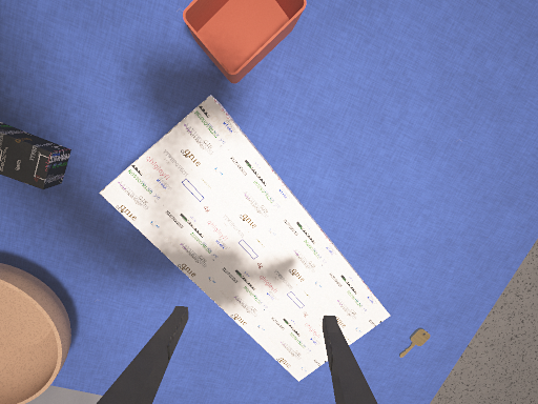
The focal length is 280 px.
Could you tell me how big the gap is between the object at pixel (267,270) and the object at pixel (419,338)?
15.3 centimetres
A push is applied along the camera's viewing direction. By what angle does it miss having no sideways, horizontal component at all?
17°
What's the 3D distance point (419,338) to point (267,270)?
30.9 centimetres
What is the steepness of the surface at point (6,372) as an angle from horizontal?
45°
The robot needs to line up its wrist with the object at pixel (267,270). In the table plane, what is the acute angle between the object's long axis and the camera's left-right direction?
51°
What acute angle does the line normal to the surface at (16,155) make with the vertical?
0°
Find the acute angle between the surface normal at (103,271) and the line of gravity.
0°
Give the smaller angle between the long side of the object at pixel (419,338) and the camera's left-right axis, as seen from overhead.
52°
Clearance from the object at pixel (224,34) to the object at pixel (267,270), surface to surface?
2.4 centimetres
